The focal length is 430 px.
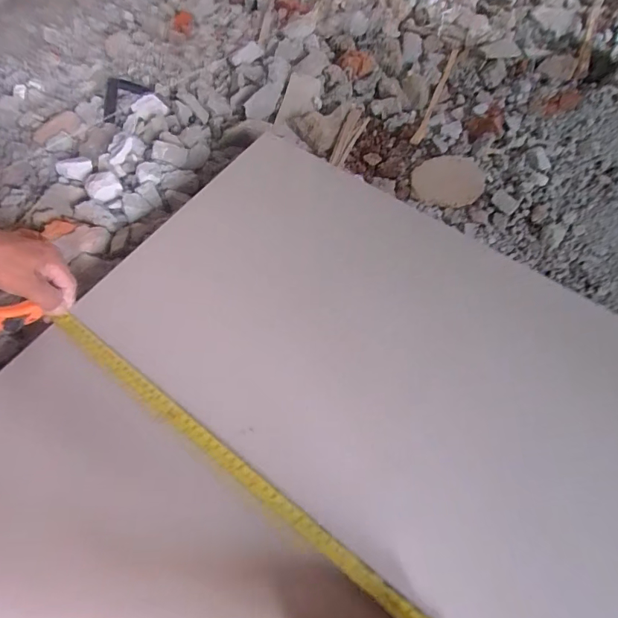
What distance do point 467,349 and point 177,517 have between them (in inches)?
13.39

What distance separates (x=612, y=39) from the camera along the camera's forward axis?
765 millimetres

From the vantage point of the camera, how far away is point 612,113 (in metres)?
0.65

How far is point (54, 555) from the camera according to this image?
1.266ft

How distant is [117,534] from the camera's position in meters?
0.39

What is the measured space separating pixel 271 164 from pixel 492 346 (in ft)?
1.14

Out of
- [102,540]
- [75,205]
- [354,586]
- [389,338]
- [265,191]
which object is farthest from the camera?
[75,205]

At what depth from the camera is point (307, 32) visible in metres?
0.79

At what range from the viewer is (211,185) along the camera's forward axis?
1.828 feet

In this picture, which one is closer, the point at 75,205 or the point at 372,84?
the point at 75,205

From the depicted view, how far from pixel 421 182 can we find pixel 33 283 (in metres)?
0.51

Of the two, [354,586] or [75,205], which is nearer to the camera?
[354,586]

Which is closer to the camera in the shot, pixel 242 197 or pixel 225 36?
pixel 242 197

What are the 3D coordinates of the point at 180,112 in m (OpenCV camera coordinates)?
(-0.210, -0.320, 0.705)

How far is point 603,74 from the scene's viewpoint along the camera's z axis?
710 millimetres

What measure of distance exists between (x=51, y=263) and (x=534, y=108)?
0.72 meters

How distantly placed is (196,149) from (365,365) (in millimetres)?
423

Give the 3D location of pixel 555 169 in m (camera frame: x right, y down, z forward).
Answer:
(0.356, -0.202, 0.623)

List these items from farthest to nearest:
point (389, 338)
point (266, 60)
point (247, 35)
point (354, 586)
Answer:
point (247, 35) > point (266, 60) > point (389, 338) > point (354, 586)

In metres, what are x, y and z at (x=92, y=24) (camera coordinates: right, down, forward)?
(-0.408, -0.536, 0.815)

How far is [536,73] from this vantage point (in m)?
0.71

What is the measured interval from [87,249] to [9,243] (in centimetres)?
15.4

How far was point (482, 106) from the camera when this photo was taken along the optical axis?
0.69m
